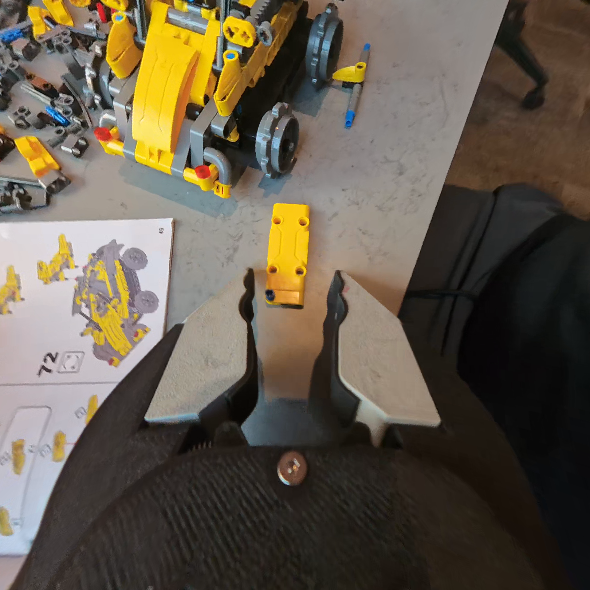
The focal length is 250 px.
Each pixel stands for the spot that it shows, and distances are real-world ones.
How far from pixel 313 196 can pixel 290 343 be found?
9.8 centimetres

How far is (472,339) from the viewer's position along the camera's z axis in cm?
22.7

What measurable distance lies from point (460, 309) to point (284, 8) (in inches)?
10.56

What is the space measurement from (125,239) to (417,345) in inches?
6.94

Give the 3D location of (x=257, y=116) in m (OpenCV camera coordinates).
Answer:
(-0.023, -0.111, 0.154)

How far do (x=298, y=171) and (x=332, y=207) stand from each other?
0.036m

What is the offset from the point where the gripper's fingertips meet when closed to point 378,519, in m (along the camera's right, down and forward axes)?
(0.015, 0.054, -0.109)

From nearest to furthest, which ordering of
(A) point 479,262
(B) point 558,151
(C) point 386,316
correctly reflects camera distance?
(C) point 386,316 → (A) point 479,262 → (B) point 558,151

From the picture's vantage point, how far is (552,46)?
1.051 meters

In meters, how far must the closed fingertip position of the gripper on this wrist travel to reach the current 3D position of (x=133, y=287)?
0.100

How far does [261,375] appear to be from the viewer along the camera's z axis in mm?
142

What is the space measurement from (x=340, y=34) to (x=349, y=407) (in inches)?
9.01

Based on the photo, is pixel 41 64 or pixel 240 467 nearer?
pixel 240 467

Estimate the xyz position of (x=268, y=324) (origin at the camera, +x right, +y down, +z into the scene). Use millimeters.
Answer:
(-16, 17, 149)

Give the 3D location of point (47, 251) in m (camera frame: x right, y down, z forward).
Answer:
(-0.157, -0.028, 0.157)

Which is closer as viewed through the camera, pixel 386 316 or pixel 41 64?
pixel 386 316

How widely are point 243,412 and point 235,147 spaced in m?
0.151

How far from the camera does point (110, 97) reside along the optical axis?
0.154 m

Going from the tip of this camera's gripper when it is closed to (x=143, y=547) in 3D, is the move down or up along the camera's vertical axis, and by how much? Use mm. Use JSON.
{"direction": "down", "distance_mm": 56}

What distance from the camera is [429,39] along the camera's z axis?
195mm

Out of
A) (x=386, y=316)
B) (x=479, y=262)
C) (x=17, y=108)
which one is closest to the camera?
(x=386, y=316)

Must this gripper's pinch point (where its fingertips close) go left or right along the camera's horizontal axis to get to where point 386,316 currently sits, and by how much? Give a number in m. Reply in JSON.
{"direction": "right", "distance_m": 0.036}

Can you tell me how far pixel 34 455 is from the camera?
122mm

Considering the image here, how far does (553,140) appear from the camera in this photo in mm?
960

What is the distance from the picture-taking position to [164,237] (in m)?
0.159

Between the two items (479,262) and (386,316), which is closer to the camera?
(386,316)

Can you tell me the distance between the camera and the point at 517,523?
46 millimetres
